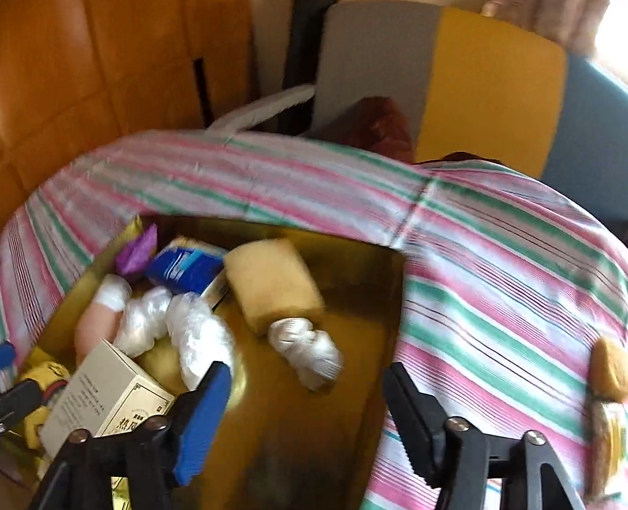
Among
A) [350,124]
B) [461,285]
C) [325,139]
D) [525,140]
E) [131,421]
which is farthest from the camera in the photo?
[325,139]

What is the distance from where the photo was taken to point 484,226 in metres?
0.314

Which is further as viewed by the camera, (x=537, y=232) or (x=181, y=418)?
(x=537, y=232)

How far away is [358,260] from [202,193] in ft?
0.875

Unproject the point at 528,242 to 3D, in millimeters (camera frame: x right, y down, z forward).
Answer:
(268, -25, 287)

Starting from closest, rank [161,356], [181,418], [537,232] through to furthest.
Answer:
[181,418]
[161,356]
[537,232]

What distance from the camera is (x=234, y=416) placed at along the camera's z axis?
175 mm

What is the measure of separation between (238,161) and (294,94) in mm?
536

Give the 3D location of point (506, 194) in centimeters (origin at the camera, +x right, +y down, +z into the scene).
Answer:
(25.4, -8.8, 31.2)

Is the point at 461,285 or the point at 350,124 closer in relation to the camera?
the point at 461,285

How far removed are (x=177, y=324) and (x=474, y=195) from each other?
1.209 ft

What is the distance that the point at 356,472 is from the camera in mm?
135

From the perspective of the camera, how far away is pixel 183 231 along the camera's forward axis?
10.51 inches

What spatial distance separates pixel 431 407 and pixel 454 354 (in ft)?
0.500

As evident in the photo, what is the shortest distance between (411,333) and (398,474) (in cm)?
11.3

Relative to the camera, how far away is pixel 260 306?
19.2cm

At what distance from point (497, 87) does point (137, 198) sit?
0.891m

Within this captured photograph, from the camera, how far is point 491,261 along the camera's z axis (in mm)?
277

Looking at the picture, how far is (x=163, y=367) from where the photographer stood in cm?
19.9

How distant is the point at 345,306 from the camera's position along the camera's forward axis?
239mm

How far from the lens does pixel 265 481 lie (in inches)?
5.59

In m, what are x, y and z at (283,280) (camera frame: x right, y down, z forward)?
(-0.022, 0.018, 0.206)
